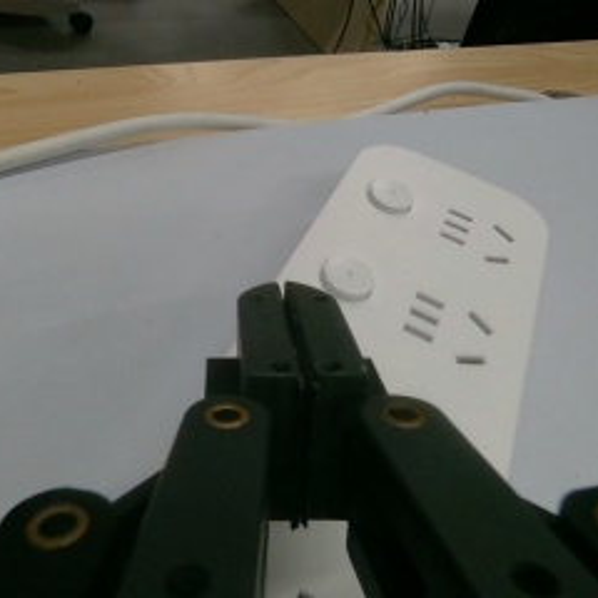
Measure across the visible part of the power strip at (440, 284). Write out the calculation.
Real size ≈ 6.9 cm
Edges: (328, 200), (526, 348)
Size in the image = √((526 - 328)² + (348 - 200)²) = 247 px
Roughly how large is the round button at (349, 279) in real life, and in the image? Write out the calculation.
Real size ≈ 1.4 cm
Edges: (322, 279), (372, 279)
Size in the image = 372 - 322 = 50 px
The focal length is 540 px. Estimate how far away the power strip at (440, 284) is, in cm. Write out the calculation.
Distance = focal length · real size / size in the image = 540 · 6.9 / 247 = 15.1 cm
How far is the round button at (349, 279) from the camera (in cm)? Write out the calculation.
Distance = focal length · real size / size in the image = 540 · 1.4 / 50 = 15.1 cm
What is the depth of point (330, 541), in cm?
9.2
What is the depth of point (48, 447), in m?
0.14
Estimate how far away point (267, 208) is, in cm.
20.8
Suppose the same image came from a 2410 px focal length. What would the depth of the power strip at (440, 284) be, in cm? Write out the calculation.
Distance = focal length · real size / size in the image = 2410 · 6.9 / 247 = 67.3 cm
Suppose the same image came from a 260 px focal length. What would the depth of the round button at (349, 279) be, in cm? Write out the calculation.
Distance = focal length · real size / size in the image = 260 · 1.4 / 50 = 7.3 cm
